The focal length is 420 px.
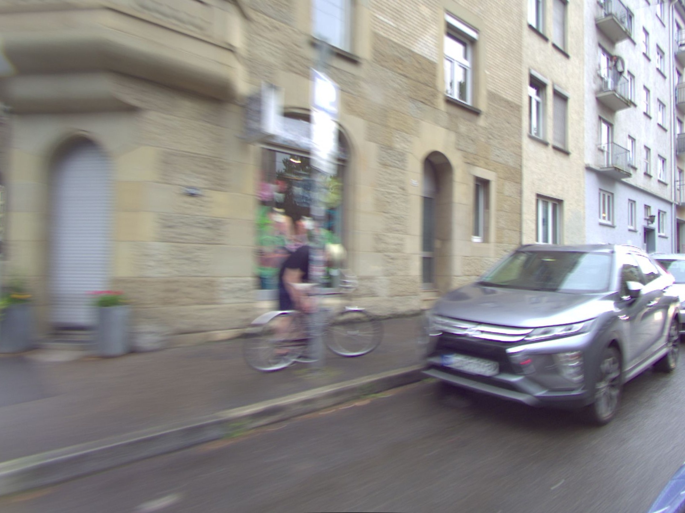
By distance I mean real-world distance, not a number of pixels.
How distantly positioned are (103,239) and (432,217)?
707 cm

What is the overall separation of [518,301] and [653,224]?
20.3 metres

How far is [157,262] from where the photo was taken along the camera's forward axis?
5.81 meters

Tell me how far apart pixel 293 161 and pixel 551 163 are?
8.03 metres

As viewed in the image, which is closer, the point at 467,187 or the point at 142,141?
the point at 142,141

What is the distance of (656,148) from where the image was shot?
1999cm

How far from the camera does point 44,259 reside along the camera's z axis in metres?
6.02

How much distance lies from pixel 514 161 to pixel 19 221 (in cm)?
1099

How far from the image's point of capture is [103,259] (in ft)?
19.7

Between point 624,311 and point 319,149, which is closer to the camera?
point 624,311

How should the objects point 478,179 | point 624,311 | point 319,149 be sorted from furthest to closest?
1. point 478,179
2. point 319,149
3. point 624,311

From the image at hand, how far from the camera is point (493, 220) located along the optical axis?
1101cm

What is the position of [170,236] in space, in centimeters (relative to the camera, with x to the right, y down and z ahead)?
(-235, -27, 589)

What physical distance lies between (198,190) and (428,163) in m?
5.92

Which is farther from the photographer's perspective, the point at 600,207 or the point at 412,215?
the point at 600,207

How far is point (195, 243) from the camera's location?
240 inches

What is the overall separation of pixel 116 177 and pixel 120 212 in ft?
1.47

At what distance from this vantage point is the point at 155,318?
5.74m

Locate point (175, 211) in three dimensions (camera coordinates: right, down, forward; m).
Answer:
(-2.30, -0.60, 5.95)

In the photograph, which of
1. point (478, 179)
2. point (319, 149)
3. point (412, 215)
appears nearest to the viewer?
point (319, 149)

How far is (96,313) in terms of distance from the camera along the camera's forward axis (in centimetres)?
531

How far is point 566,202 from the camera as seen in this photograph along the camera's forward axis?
13766 millimetres

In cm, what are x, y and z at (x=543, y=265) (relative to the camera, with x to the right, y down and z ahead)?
(277, 12, 575)
